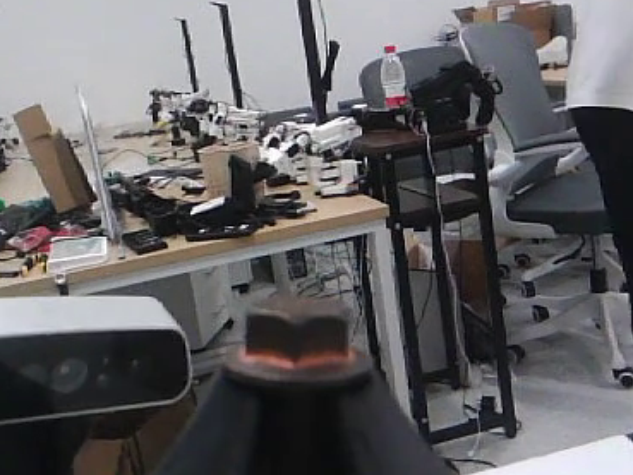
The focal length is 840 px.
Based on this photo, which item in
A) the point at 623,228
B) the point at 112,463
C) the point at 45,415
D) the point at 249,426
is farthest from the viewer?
the point at 112,463

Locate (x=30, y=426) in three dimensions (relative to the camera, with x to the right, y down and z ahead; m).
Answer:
(-0.072, 0.047, 0.212)

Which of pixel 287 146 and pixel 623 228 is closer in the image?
pixel 623 228

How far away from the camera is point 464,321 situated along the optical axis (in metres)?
2.655

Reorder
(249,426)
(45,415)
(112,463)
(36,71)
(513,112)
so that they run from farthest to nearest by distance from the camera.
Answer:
(36,71), (513,112), (112,463), (45,415), (249,426)

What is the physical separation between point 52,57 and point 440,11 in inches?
84.06

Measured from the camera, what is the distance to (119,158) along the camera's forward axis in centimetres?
326.8

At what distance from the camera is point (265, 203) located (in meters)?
1.944

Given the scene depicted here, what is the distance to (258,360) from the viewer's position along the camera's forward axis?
4.38 inches

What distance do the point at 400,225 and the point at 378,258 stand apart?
246 mm

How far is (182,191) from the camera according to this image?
221.5cm

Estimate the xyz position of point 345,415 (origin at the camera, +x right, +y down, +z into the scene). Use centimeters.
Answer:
(0.3, 2.2, 10.3)

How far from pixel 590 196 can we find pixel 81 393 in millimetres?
2547

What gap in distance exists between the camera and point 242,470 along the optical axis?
0.299ft

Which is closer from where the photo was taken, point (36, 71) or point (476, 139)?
point (476, 139)

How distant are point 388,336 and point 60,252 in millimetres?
766

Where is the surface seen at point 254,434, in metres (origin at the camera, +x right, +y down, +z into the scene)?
(-0.007, 0.023, 0.100)

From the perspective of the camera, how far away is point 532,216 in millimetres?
2566

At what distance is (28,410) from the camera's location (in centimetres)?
20.9

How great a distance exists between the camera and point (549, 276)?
10.765 feet

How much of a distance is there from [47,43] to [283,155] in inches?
106.36

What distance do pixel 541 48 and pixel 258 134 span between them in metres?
2.332
